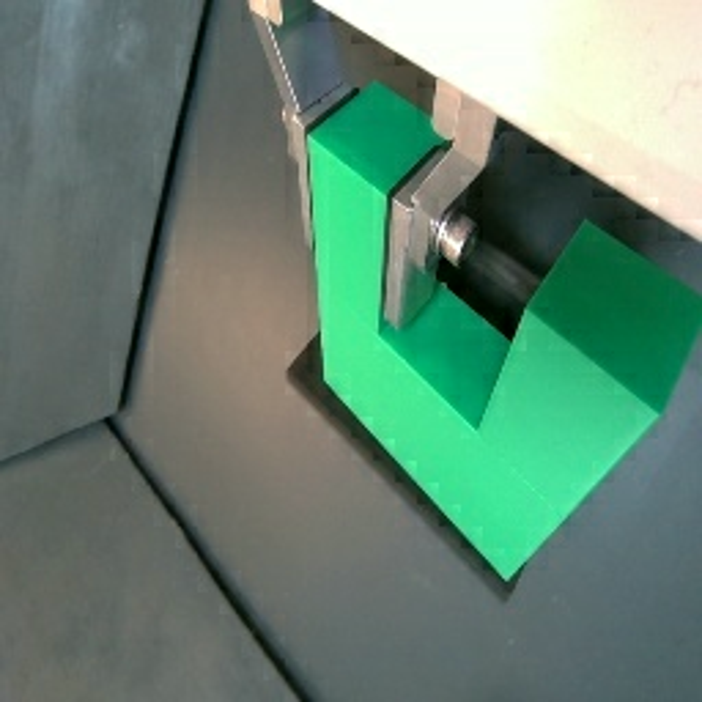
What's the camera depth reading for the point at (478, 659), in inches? 8.3
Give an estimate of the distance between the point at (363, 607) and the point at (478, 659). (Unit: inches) 2.5
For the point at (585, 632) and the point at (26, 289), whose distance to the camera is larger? point at (26, 289)
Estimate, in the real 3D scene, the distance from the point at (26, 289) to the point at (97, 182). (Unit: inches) 3.1
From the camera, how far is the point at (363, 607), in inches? 9.6
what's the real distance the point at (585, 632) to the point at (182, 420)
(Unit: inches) 10.2
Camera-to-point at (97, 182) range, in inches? 10.9
